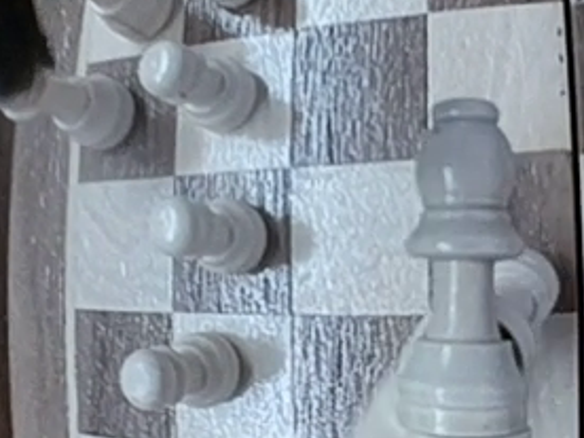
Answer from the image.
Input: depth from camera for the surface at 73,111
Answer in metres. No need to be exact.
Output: 0.16
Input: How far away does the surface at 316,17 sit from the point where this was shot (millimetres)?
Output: 152
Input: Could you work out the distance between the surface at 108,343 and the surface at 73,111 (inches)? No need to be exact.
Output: 2
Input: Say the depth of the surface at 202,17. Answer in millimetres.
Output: 165
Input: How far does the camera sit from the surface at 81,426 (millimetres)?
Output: 169
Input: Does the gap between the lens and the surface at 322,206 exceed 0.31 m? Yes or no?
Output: no
